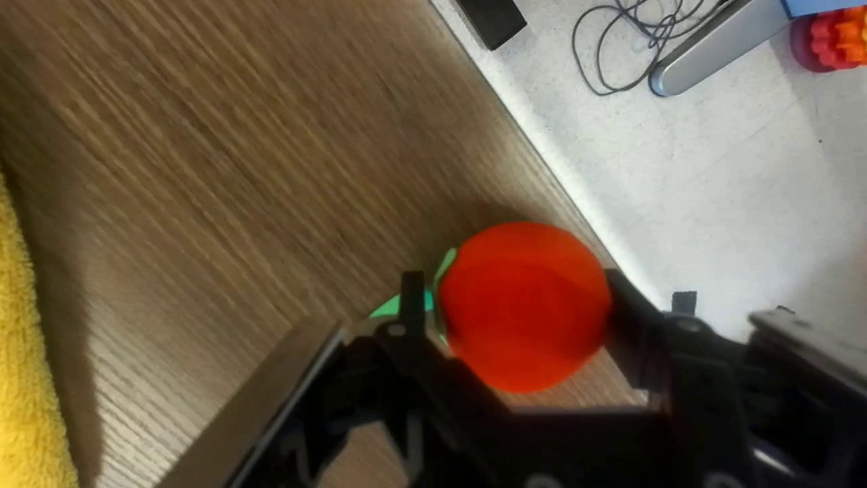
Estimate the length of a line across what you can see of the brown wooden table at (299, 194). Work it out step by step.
Real span ≈ 16.3 cm
Opposite edges: (34, 260), (523, 139)
Span in pixels = √((523 - 34)² + (260 - 139)²) = 504 px
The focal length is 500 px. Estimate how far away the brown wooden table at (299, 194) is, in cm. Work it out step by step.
Distance = focal length × real span / span in pixels = 500 × 16.3 / 504 = 16.2 cm
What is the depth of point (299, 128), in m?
0.157
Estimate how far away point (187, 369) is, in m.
0.176
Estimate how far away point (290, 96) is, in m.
0.154
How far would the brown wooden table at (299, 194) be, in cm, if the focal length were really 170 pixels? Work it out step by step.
Distance = focal length × real span / span in pixels = 170 × 16.3 / 504 = 5.5 cm
